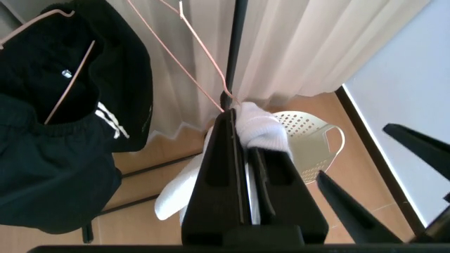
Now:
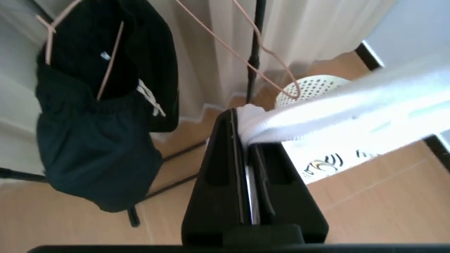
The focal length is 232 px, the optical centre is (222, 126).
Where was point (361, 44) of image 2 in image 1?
[340, 87]
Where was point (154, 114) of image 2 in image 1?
[114, 137]
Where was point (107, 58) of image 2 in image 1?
[68, 77]
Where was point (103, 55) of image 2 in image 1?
[64, 73]
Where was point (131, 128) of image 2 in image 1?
[82, 152]
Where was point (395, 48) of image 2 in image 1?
[369, 95]
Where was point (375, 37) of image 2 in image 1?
[353, 82]
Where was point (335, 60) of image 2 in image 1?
[314, 97]
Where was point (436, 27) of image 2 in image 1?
[404, 84]
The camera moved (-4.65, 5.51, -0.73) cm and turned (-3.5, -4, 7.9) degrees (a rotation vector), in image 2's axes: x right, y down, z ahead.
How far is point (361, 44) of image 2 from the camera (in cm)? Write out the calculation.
In image 1: (340, 87)
Lens distortion: small
With the camera's turn undone = (340, 87) rotated by (3.5, 4, -7.9) degrees = (355, 53)
Disparity in y = 53 - 44 = 9 px, too small to triangulate
Estimated depth ≈ 154.8 cm
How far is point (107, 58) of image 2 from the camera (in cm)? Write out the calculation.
In image 1: (68, 77)
Lens distortion: small
With the camera's turn undone = (68, 77) rotated by (3.5, 4, -7.9) degrees = (83, 85)
Disparity in y = 85 - 58 = 27 px
Pixels from centre = 85 - 126 = -41 px
Depth = (focal length · move down - pixels from centre · move ahead) / disparity = (232 · 5.51 - (-41) · (-0.73)) / 27 = (1278.32 - 29.93) / 27 = 1248.39 / 27 = 46.2 cm
